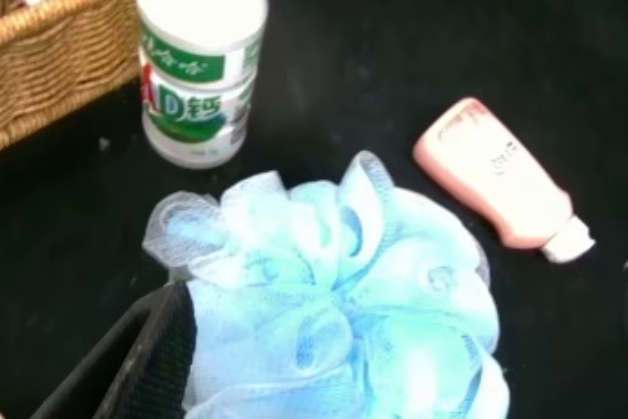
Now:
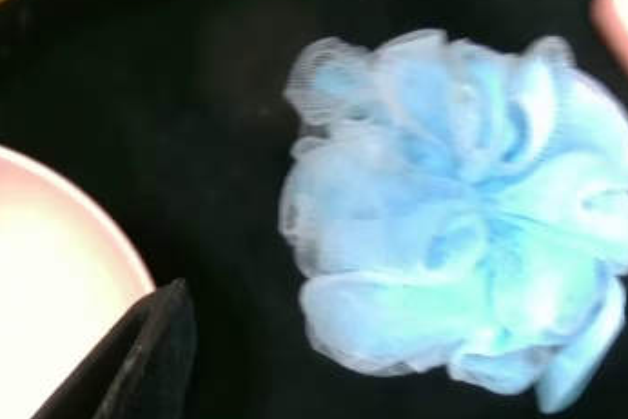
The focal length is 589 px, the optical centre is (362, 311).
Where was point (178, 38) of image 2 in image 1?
[43, 231]
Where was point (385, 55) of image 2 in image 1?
[228, 192]
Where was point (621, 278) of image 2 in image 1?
[491, 349]
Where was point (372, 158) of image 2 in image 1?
[232, 283]
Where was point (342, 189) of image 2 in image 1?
[209, 317]
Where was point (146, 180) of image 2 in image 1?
[17, 364]
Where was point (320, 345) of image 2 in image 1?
out of view
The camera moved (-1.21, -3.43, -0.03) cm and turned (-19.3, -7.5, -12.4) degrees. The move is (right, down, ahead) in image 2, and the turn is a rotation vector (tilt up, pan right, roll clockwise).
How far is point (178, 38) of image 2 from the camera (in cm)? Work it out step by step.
Match in image 1: (43, 231)
Lens distortion: small
Corrected for the turn = (43, 231) rotated by (19.3, 7.5, 12.4) degrees = (151, -43)
Disparity in y = -43 - 38 = -81 px
Pixels from centre = -43 - 311 = -354 px
Depth = (focal length · move down - pixels from centre · move ahead) / disparity = (589 · (-3.43) - (-354) · (-0.03)) / (-81) = (-2020.27 - 10.62) / (-81) = -2030.89 / (-81) = 25.1 cm
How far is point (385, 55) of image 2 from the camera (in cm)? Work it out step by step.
Match in image 1: (228, 192)
Lens distortion: small
Corrected for the turn = (228, 192) rotated by (19.3, 7.5, 12.4) degrees = (349, -55)
Disparity in y = -55 - 55 = -110 px
Pixels from centre = -55 - 311 = -366 px
Depth = (focal length · move down - pixels from centre · move ahead) / disparity = (589 · (-3.43) - (-366) · (-0.03)) / (-110) = (-2020.27 - 10.98) / (-110) = -2031.25 / (-110) = 18.5 cm
